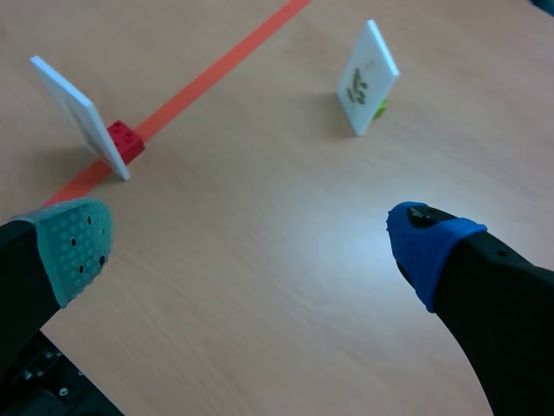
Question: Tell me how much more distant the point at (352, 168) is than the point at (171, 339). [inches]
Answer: 2.9 inches

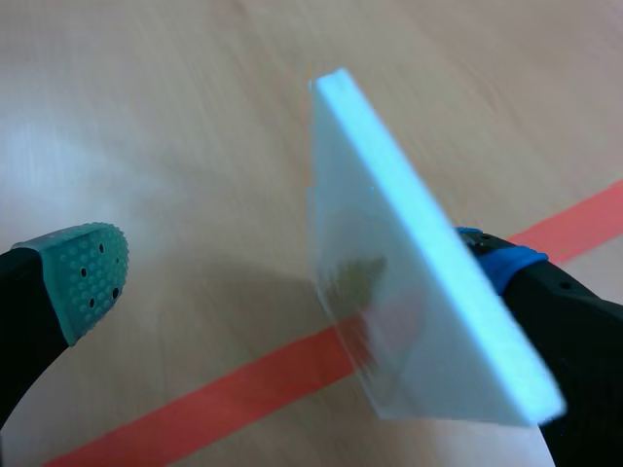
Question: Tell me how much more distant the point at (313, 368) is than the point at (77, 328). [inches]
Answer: 2.3 inches

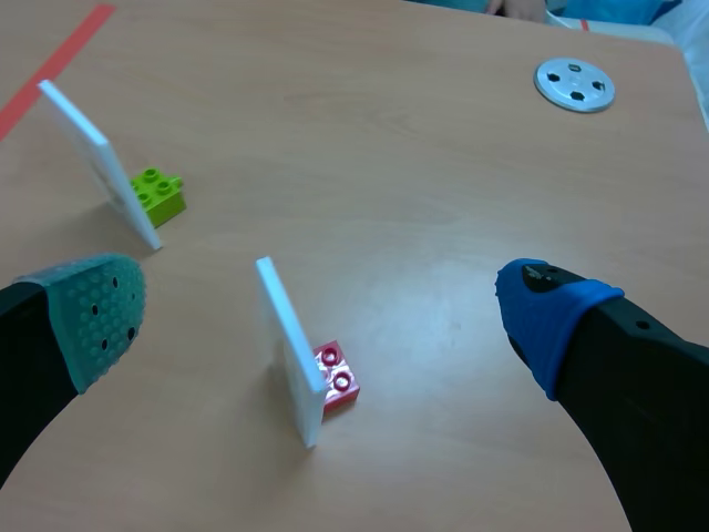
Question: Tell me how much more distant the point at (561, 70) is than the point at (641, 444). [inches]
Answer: 14.1 inches

